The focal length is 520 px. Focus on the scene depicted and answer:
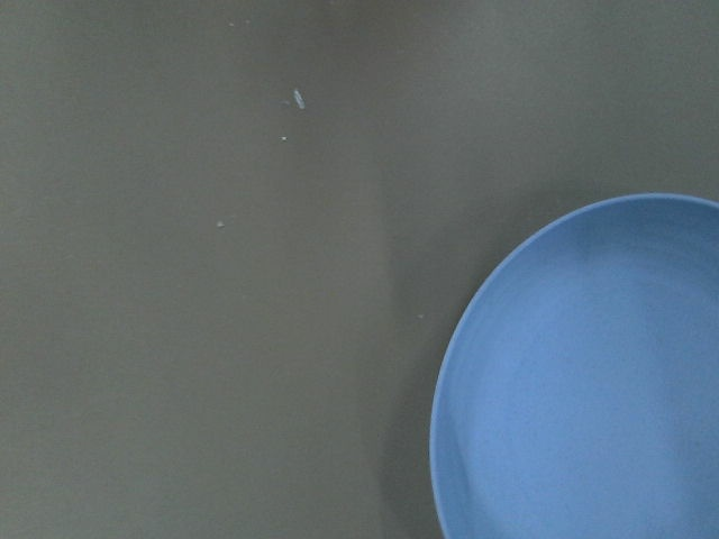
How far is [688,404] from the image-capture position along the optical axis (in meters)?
0.256

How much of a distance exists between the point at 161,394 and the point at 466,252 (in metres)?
0.163

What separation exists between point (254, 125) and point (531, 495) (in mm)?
222

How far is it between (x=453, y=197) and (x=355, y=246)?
5.6 cm

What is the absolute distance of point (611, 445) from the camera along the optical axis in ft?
0.828

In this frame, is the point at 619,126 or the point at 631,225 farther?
the point at 619,126

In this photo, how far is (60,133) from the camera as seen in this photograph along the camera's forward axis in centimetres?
24.7

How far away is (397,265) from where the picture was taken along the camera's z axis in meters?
0.260

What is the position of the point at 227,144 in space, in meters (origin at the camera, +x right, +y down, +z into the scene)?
(-0.065, -0.063, 0.255)

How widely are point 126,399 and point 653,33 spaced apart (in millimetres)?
332

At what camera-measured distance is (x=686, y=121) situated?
284 mm

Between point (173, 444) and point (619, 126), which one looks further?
point (619, 126)

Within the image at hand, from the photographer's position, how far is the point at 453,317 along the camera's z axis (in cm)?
26.2

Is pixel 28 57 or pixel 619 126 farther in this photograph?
pixel 619 126

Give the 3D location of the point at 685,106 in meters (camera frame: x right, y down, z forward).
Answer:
(0.178, -0.091, 0.284)

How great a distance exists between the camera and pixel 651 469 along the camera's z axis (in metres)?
0.253

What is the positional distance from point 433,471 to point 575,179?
0.544 feet

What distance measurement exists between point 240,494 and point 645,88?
296mm

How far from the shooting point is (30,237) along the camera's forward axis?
242mm

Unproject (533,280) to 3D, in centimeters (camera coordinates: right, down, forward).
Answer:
(8.3, 0.4, 25.0)

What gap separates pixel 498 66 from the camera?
273 mm
